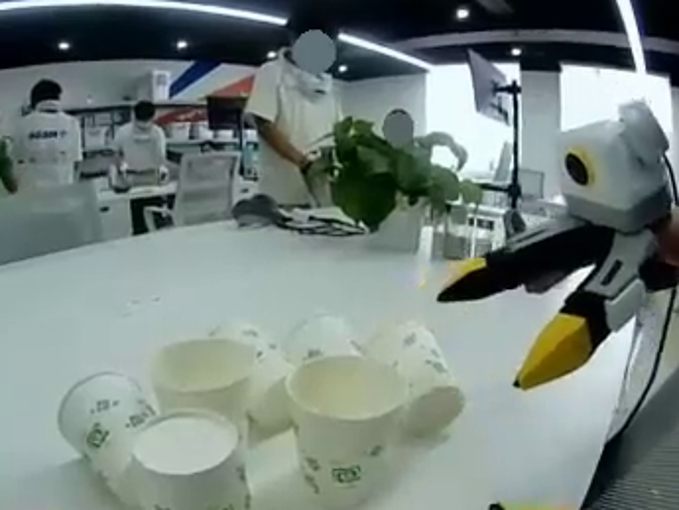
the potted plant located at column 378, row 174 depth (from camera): 34.0 in
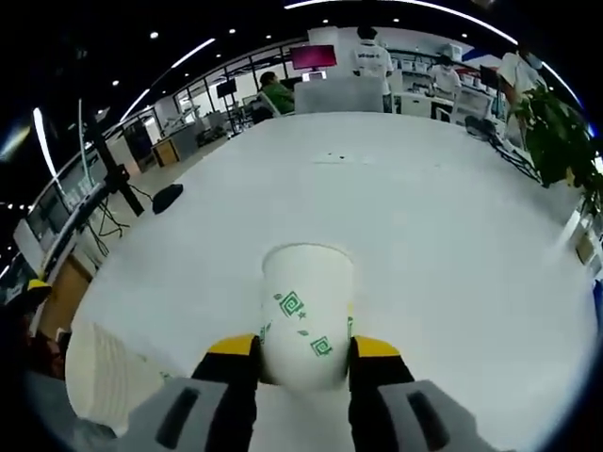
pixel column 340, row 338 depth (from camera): 3.9 in
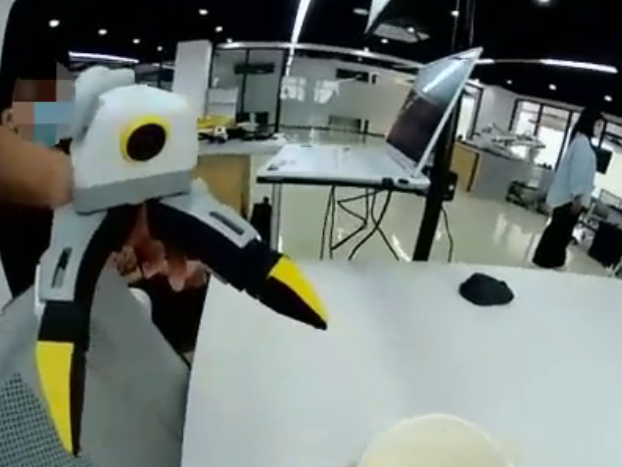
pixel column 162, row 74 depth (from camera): 211.4 in
